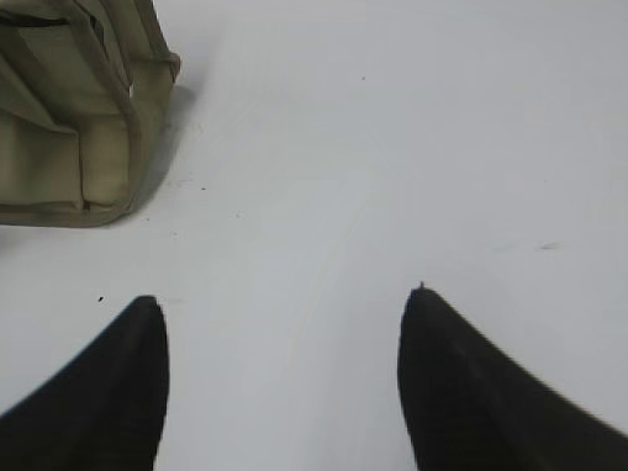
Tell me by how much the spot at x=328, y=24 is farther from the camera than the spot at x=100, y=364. by 431 mm
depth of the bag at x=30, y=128 Approximately 382 mm.
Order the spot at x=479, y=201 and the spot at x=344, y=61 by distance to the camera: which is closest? Closer: the spot at x=479, y=201
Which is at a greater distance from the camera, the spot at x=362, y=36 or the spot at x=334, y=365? The spot at x=362, y=36, by depth.
